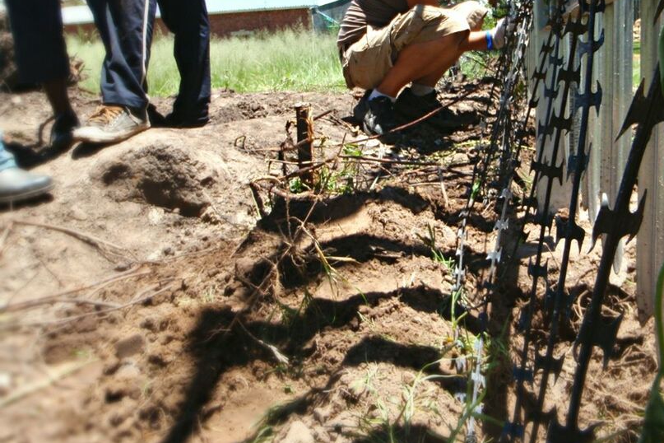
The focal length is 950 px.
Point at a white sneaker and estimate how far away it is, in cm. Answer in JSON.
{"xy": [111, 126], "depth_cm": 343.4}
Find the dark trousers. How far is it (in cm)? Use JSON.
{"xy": [134, 11], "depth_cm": 343.4}
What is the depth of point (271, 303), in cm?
334.3
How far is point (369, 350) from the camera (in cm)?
318.3
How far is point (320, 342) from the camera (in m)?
3.211
